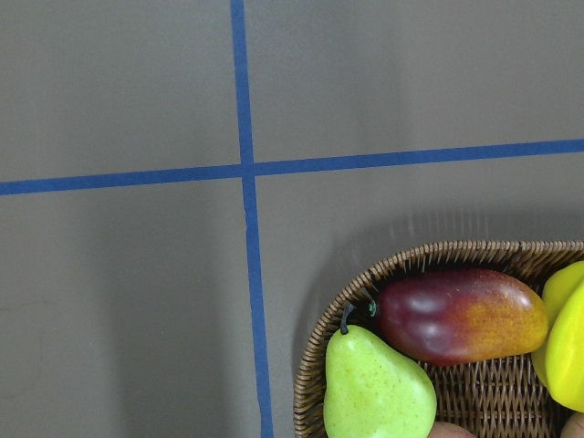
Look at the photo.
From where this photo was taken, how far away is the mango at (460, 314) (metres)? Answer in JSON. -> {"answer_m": 0.268}
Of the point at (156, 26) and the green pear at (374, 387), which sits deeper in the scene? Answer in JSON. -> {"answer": "point at (156, 26)"}
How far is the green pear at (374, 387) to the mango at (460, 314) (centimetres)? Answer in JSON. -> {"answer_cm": 7.1}
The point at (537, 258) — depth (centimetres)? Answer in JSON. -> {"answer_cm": 29.7}
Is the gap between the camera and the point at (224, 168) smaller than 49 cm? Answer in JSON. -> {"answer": true}
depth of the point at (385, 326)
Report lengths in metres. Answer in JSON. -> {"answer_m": 0.281}
